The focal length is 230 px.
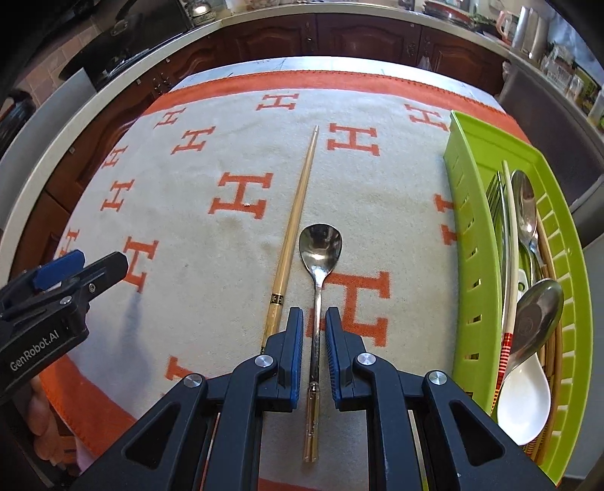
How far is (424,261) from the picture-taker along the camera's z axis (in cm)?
13.9

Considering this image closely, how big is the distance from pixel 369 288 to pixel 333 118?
177 mm

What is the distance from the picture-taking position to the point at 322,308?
0.13m

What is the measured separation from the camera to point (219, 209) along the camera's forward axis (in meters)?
0.17

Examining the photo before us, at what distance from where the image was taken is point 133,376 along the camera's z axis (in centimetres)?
11.5

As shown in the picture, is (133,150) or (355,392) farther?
(133,150)

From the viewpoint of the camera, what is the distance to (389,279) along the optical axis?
136 millimetres

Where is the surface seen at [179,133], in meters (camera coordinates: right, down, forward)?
(-0.164, -0.156, 0.222)

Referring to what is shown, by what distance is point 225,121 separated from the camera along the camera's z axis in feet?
0.72

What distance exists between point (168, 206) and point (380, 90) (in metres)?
0.28

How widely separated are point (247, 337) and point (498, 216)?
0.19 metres

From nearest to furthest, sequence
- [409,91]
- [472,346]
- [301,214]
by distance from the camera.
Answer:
[472,346], [301,214], [409,91]

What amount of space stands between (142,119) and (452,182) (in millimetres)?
473

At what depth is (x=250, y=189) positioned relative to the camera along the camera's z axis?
17.1 centimetres

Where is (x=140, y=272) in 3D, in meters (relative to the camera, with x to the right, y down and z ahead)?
(-0.137, 0.010, 0.149)

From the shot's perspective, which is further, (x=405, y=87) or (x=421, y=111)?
(x=405, y=87)

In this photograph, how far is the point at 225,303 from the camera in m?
0.14

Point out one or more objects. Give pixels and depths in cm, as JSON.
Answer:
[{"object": "spoon", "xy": [320, 249], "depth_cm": 13.9}]
